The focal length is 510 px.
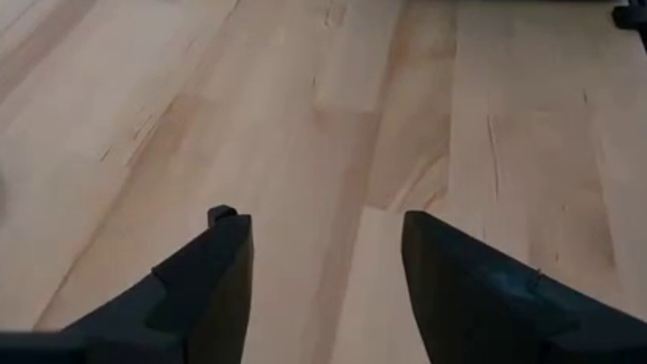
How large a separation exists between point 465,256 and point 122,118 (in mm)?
304

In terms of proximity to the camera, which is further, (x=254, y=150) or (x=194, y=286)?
(x=254, y=150)

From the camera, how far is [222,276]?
7.5 cm

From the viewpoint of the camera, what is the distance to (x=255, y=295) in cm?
26.5

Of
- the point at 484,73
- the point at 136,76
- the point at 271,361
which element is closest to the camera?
the point at 271,361

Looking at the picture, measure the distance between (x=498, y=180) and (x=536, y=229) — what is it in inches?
1.53

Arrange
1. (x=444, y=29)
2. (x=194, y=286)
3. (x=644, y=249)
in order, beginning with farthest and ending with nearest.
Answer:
(x=444, y=29) → (x=644, y=249) → (x=194, y=286)

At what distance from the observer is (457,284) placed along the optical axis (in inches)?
3.26

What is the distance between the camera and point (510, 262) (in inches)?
3.30

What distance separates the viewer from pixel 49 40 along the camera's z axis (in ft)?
1.274

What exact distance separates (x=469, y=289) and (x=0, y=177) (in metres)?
0.309

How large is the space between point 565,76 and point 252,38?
25.0cm

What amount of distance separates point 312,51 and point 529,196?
0.633ft

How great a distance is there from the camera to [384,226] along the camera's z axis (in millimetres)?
300

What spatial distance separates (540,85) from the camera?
396 millimetres

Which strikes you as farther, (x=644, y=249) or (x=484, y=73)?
(x=484, y=73)

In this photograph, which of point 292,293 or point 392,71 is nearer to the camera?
point 292,293

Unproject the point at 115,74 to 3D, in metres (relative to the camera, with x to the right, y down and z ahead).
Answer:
(-0.155, -0.080, 0.366)

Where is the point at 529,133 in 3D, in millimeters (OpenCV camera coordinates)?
(142, -34, 362)

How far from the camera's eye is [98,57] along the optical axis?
378 mm

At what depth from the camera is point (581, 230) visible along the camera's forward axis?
1.021 ft

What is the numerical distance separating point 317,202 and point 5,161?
197 mm

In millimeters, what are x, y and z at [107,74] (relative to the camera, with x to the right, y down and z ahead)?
(-161, -80, 365)
